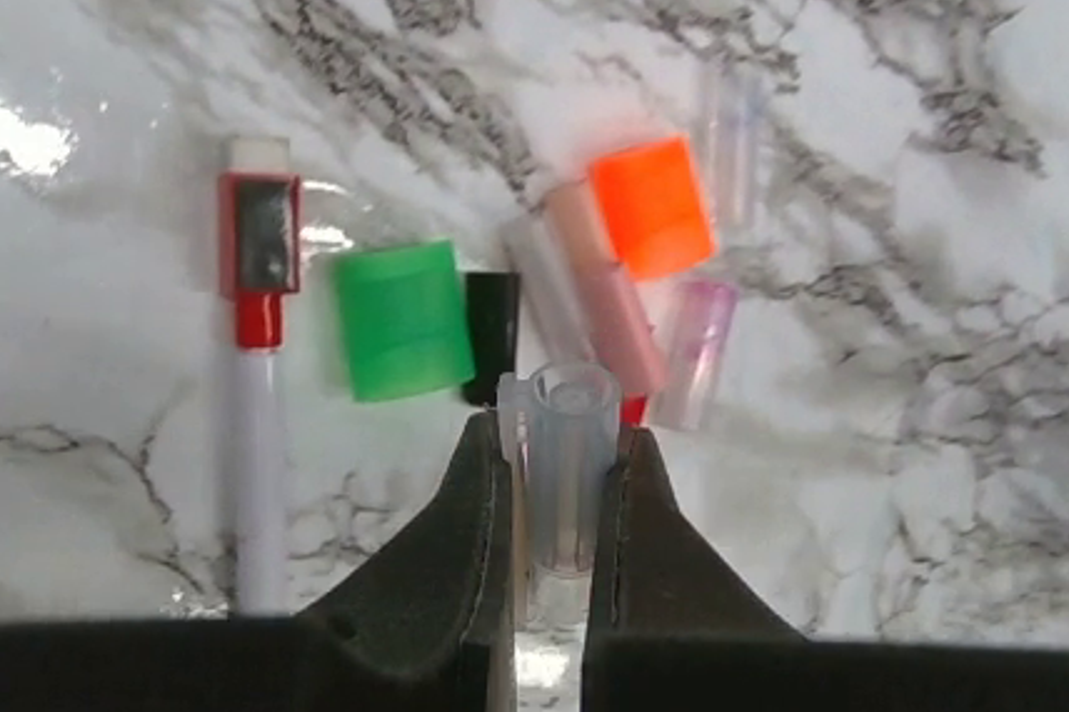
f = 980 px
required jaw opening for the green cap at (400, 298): 2.5 cm
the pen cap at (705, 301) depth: 25.1 cm
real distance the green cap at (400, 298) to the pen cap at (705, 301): 8.4 cm
